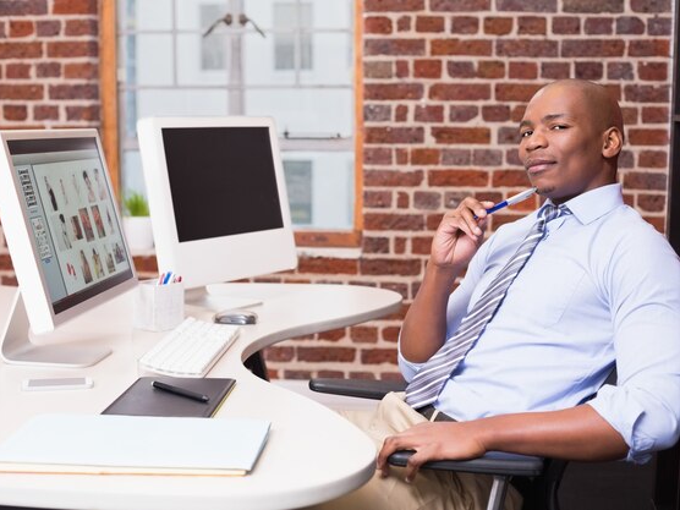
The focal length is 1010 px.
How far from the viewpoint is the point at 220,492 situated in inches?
49.9

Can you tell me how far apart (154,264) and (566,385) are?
8.03 ft

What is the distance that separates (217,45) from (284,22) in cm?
28

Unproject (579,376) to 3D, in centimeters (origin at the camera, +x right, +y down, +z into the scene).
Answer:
(41, 21, 173)

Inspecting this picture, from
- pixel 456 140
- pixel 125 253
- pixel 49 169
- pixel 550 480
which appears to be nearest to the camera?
pixel 550 480

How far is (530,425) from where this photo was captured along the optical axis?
1538mm

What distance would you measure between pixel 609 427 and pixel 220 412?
0.61 m

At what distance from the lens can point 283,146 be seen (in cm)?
397

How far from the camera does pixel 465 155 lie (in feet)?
12.3

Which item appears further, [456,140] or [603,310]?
[456,140]

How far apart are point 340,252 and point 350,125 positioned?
511 mm

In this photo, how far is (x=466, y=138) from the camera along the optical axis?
12.3 feet

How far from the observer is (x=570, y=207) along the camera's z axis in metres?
1.84

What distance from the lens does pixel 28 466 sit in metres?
1.33

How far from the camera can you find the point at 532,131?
1864 mm

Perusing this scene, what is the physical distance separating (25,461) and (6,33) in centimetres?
295

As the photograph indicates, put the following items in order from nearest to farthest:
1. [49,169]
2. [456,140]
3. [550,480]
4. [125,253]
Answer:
[550,480] < [49,169] < [125,253] < [456,140]

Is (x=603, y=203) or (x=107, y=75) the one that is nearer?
(x=603, y=203)

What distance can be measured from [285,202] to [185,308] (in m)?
0.44

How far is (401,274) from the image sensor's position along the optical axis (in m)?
3.82

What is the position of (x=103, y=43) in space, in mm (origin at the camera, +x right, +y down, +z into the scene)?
(-928, -830, 3951)

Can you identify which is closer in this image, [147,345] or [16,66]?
[147,345]

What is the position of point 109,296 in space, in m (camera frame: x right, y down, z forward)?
(-0.50, 0.09, 2.17)
